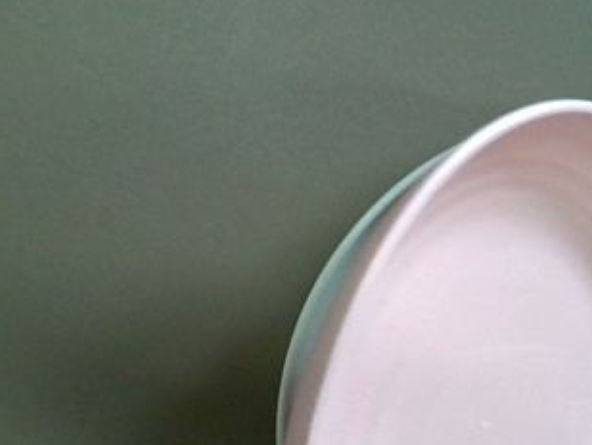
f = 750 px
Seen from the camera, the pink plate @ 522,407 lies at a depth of 211 millimeters.
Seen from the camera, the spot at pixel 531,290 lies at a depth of 211 millimeters.
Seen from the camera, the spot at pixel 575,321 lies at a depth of 219 millimeters.
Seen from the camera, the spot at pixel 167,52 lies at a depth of 238 millimeters.
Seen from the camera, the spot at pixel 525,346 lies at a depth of 211 millimeters.
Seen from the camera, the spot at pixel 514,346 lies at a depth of 209 millimeters.
